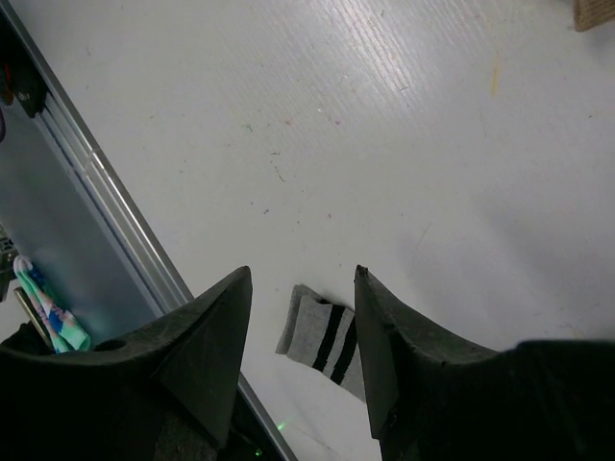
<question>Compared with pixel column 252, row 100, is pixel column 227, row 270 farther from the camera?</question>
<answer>Yes.</answer>
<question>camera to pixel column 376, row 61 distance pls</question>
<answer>0.218 m.</answer>
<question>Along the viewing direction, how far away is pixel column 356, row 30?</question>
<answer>0.218 m.</answer>
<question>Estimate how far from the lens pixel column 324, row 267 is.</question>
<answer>0.300 m.</answer>
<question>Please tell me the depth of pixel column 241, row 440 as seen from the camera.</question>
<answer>0.443 m.</answer>
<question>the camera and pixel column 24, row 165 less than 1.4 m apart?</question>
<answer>Yes.</answer>
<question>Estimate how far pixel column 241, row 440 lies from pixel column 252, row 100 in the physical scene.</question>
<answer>0.383 m.</answer>
